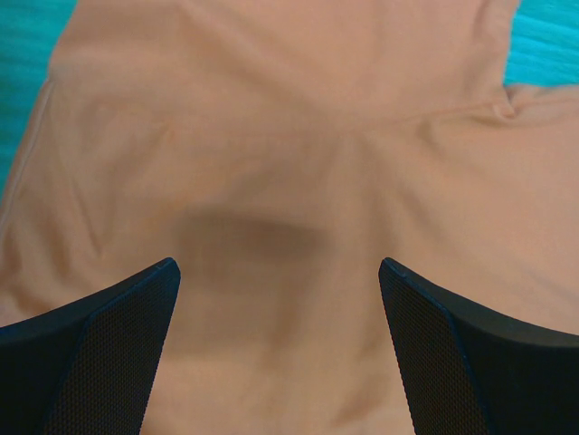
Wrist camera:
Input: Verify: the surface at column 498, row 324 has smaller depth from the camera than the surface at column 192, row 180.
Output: Yes.
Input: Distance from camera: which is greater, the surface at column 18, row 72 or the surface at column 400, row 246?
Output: The surface at column 400, row 246.
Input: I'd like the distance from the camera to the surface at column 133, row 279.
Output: 118mm.
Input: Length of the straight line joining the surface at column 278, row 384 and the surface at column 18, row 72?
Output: 200mm.
